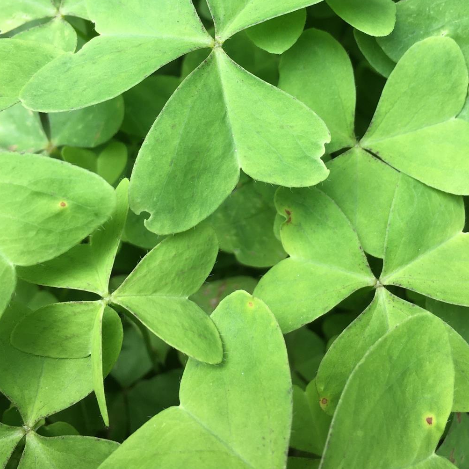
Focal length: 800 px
Operator: What is the direct line distance between the surface at x=330, y=378 and the clover-like leaf near x=221, y=144?
Robot: 0.033 m.
Operator: How far into the scene is the surface at x=264, y=357, counting from the camera?
Robot: 0.095 m.
Operator: Say the depth of the clover-like leaf near x=221, y=144.
Robot: 0.101 m.
